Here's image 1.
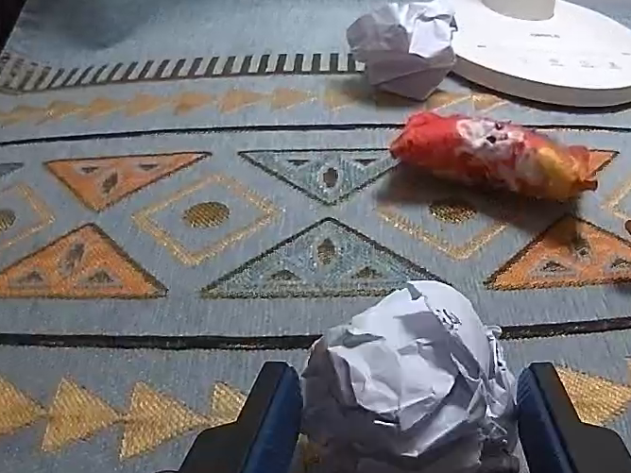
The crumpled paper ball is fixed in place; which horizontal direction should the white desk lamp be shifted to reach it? left
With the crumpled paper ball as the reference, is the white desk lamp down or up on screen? up
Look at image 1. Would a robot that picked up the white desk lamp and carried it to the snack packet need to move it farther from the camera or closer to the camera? closer
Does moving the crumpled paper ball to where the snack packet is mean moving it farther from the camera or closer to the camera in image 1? farther
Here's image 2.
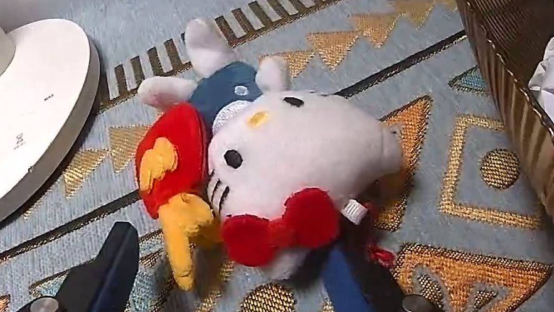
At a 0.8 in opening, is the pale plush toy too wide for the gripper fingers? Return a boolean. true
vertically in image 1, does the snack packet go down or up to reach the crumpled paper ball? down
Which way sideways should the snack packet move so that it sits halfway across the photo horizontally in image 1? left
